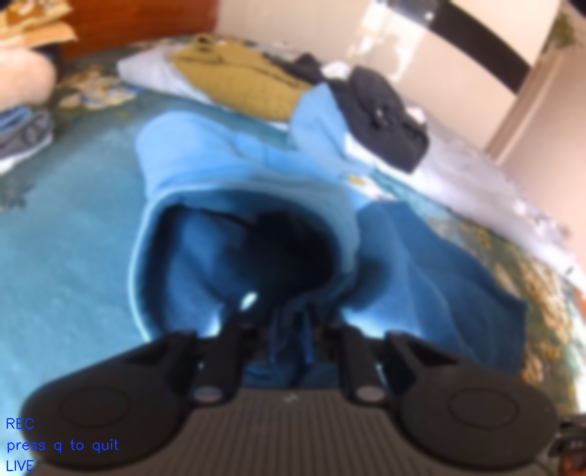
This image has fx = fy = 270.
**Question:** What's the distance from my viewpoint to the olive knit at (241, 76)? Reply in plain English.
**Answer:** Roughly 383 mm.

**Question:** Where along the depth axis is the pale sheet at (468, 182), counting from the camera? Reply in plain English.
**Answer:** Roughly 527 mm.

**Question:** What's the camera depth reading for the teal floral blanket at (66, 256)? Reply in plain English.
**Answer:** 167 mm.

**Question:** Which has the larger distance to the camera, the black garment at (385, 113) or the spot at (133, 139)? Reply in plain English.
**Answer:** The black garment at (385, 113) is further away.

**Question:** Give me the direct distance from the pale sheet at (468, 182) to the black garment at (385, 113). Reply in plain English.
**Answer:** Looks like 287 mm.

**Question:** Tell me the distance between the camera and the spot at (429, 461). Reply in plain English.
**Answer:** Its depth is about 37 mm.

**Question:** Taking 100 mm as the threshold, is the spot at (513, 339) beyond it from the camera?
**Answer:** yep

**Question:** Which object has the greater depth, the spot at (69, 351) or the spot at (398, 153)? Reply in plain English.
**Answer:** Looks like the spot at (398, 153).

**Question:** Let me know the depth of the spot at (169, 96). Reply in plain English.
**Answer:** Somewhere near 424 mm.

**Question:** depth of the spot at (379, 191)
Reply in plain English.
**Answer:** 413 mm from the camera.

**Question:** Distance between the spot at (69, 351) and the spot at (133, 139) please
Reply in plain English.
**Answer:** approx 288 mm

